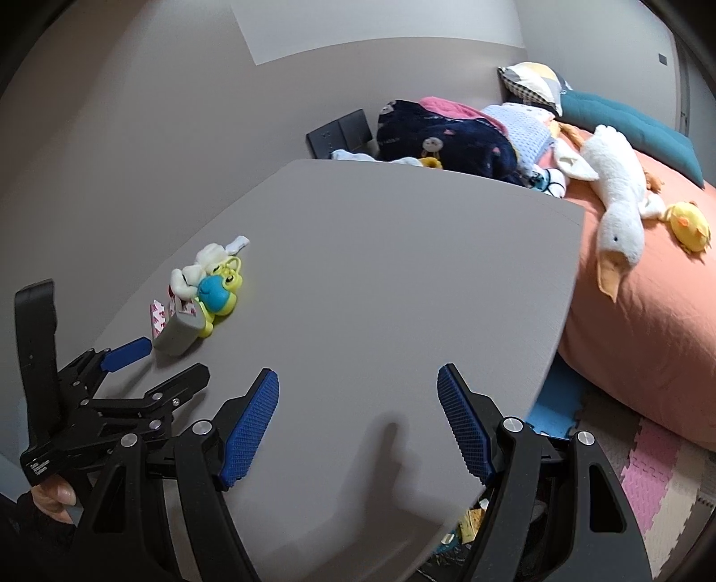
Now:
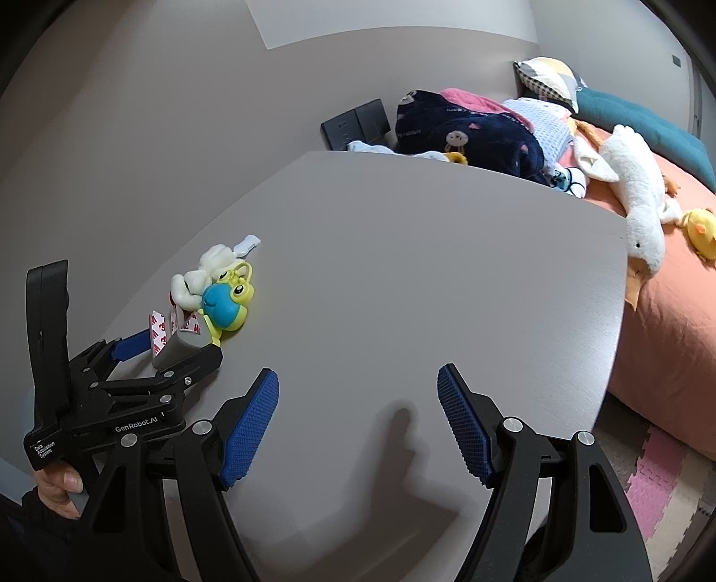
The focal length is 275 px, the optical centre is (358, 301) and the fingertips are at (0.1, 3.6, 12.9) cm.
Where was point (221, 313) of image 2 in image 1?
[214, 299]
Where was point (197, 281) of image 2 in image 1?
[193, 274]
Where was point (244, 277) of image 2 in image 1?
[234, 269]
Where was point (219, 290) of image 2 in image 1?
[212, 281]
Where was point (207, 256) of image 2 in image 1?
[202, 253]
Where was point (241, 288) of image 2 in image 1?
[232, 278]
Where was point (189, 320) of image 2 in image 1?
[186, 306]
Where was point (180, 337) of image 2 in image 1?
[179, 317]
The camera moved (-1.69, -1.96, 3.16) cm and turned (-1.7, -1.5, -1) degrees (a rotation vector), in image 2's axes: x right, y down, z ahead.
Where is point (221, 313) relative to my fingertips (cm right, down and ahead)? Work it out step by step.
Match in image 1: (214, 299)
Lens distortion: large, but it has little effect on this depth
Without the rotation = (214, 299) rotated by (1.7, 1.5, 1) degrees = (223, 288)
Disparity in y = 288 − 313 = -25 px
Pixels from centre = 288 − 301 = -13 px
Depth = (focal length × move down − pixels from centre × move ahead) / disparity = (275 × (-1.96) − (-13) × 3.16) / (-25) = (-539 − (-41.08)) / (-25) = -497.92 / (-25) = 19.9 cm
Right of the camera ≈ -10.8 cm
Down from the camera ≈ 1.0 cm
Offset = (right, down, depth) − fingertips = (-10.8, 1.0, 19.9) − (0.1, 3.6, 12.9) = (-10.9, -2.6, 7.0) cm
Would closing now pinch that exact spot? no
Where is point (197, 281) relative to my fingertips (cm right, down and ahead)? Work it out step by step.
Match in image 1: (193, 274)
Lens distortion: too large to triangulate
Estimated depth ≈ 21.3 cm
Right of the camera ≈ -14.2 cm
Down from the camera ≈ -1.7 cm
Offset = (right, down, depth) − fingertips = (-14.2, -1.7, 21.3) − (0.1, 3.6, 12.9) = (-14.3, -5.3, 8.4) cm
Would closing now pinch that exact spot? no
